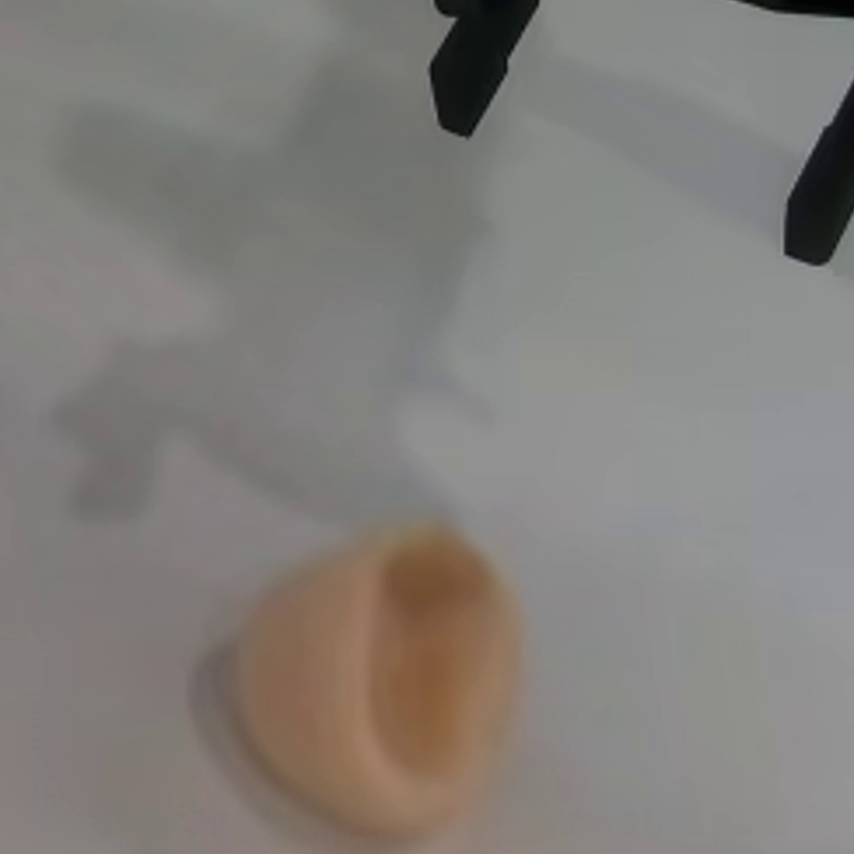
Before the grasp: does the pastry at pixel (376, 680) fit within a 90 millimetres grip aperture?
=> yes
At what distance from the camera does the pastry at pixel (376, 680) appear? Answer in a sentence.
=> In this image, the depth of the pastry at pixel (376, 680) is roughly 441 millimetres.
